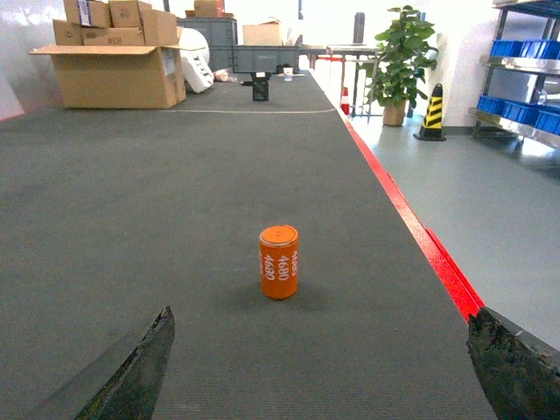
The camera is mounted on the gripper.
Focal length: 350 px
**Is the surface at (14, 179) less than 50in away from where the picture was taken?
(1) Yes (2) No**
(1)

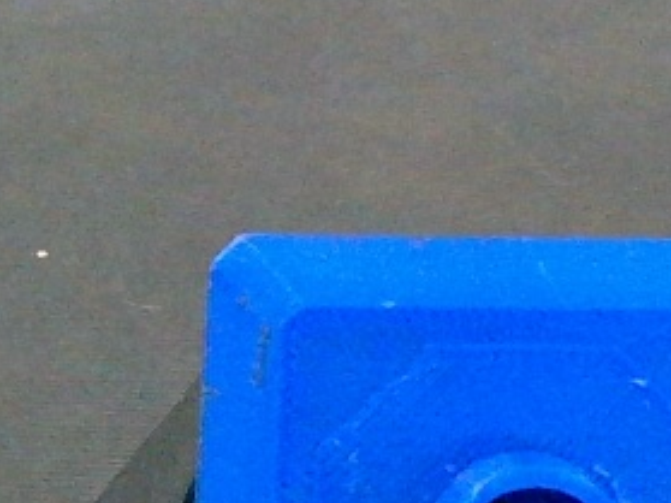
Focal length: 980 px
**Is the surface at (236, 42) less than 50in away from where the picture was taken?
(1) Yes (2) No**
(1)

